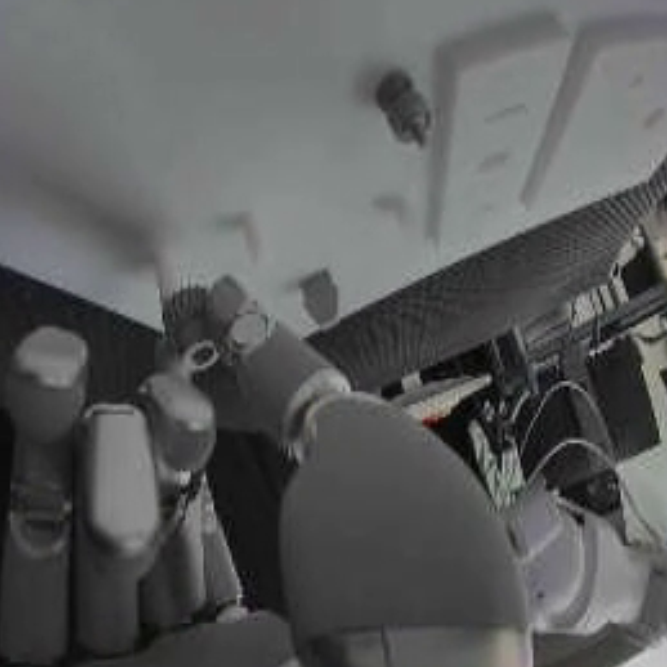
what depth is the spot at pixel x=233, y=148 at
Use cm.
The z-distance from the camera to the spot at pixel x=233, y=148 is 10.8 centimetres.
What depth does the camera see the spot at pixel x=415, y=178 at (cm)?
The distance from the camera to the spot at pixel x=415, y=178 comes out to 16.2 centimetres.
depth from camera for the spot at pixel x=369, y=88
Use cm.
Measured from the camera, the spot at pixel x=369, y=88 is 11.0 centimetres away.
